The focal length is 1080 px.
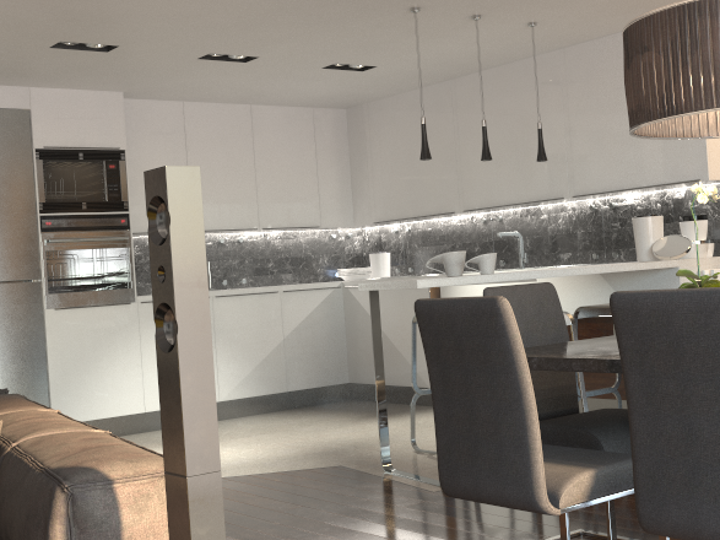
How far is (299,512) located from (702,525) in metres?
2.79

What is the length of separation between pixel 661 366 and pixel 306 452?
172 inches

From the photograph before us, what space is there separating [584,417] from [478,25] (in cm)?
340

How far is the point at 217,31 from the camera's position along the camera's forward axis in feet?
20.5

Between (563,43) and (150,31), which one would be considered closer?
(150,31)

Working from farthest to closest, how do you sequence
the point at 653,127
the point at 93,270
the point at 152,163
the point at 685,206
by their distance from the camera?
the point at 152,163 > the point at 93,270 > the point at 685,206 > the point at 653,127

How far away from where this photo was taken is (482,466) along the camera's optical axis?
2857 mm

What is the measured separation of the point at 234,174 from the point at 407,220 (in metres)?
1.46

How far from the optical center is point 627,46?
3.14m

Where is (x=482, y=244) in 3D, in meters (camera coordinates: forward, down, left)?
(8.61, -0.20, -0.98)

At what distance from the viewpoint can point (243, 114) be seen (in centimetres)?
883

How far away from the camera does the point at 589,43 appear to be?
7.18 meters

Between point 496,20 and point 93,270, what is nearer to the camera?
point 496,20

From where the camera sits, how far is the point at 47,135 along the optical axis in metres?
7.60

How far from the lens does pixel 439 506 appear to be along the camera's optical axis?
476 cm

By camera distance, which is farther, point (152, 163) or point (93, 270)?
point (152, 163)

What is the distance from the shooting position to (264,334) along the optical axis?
8.55 m

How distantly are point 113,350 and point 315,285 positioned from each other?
5.96 ft

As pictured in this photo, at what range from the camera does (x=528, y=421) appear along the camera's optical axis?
2.72m

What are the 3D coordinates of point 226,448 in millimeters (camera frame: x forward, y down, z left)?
(6899, 1134, 850)

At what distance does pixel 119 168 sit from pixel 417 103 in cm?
241

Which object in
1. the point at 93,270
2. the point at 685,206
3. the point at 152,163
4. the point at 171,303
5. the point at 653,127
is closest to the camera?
the point at 171,303

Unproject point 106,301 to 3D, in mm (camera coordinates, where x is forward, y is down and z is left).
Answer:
(7796, 224, 1818)
